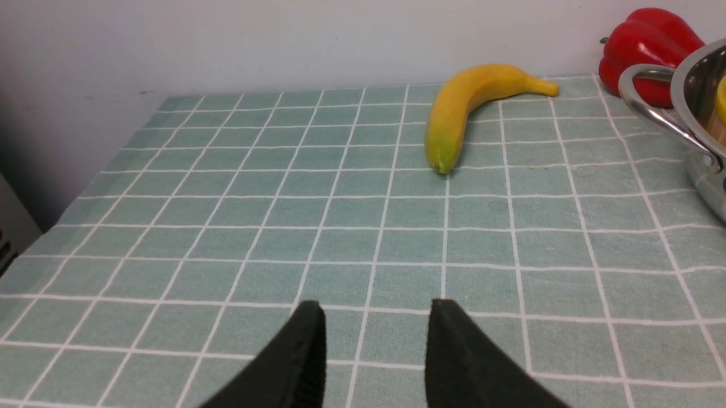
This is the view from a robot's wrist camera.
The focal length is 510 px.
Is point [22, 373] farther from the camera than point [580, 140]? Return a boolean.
false

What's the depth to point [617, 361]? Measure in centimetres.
approximately 26.9 cm

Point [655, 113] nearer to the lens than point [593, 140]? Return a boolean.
true

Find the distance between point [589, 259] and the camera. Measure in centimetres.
approximately 32.7 cm

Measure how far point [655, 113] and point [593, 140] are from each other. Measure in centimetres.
approximately 11.2 cm

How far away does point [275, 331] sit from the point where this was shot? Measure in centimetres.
approximately 31.0 cm

